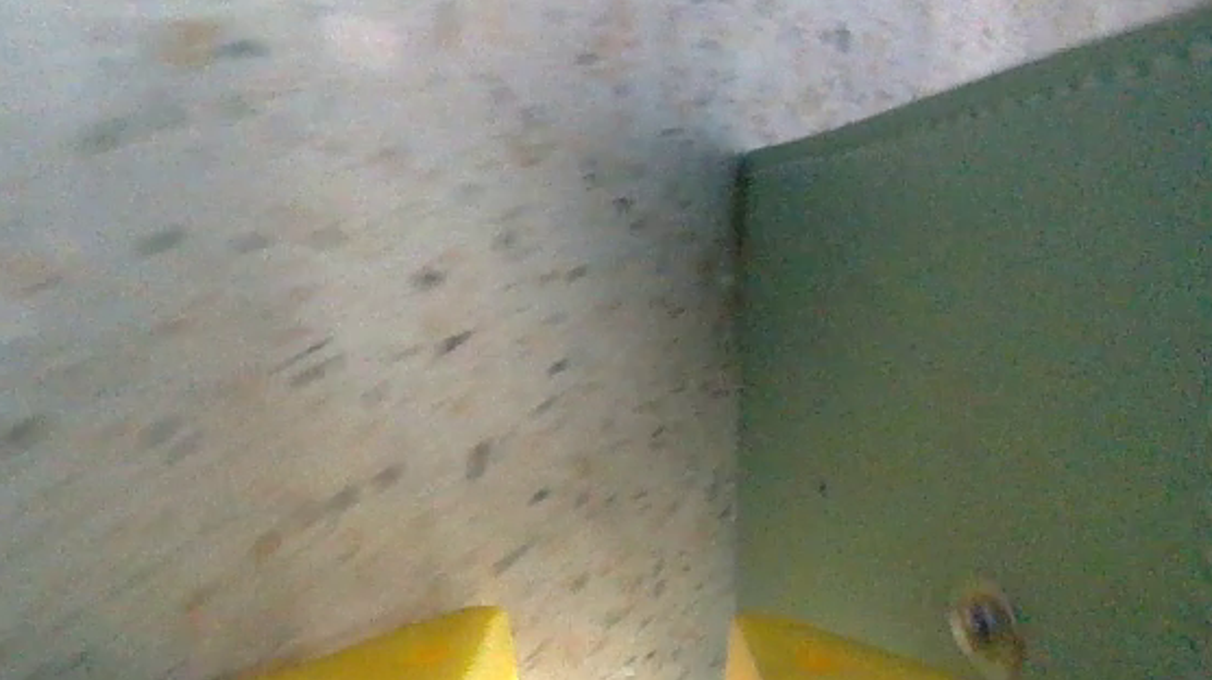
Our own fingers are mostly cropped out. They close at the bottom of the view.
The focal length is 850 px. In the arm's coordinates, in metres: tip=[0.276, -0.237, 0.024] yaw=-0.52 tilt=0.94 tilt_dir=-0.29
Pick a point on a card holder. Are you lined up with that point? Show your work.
Card holder: at (997, 323)
Spot straight below the gripper: (511, 604)
Offset right in the image ≈ 0.020 m
Offset up in the image ≈ 0.038 m
Image right, in the arm's axes = (cos(yaw), sin(yaw)) = (cos(-0.52), sin(-0.52)) = (0.868, -0.497)
Image up, in the arm's axes = (-sin(yaw), cos(yaw)) = (0.497, 0.868)
Move = offset right * image right + offset up * image up = 0.020 * (0.868, -0.497) + 0.038 * (0.497, 0.868) = (0.036, 0.023) m
New position = tip + move = (0.276, -0.237) + (0.036, 0.023) = (0.312, -0.214) m
Distance to move = sqrt(0.036^2 + 0.023^2) = 0.043 m
Lined up (within 0.02 m)? 0.043 >= 0.02, so no
